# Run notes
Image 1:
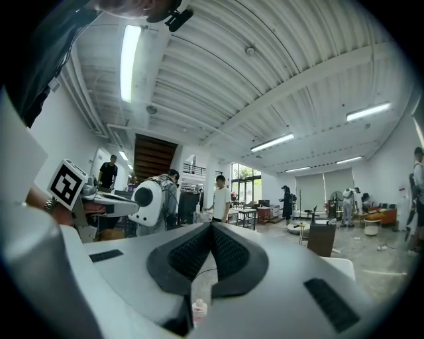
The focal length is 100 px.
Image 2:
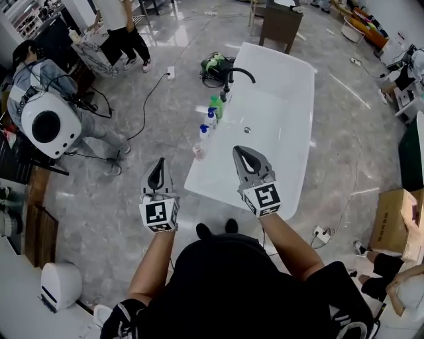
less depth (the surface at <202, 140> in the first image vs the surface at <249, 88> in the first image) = The surface at <249, 88> in the first image
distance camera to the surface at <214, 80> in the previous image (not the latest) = 4 ft
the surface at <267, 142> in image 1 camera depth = 8 ft
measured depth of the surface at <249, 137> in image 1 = 9 ft
